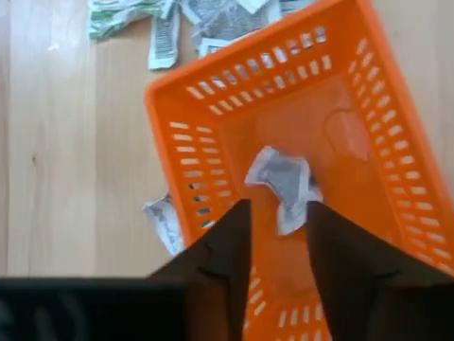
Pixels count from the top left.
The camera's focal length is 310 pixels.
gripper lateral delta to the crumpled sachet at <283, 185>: 1 centimetre right.
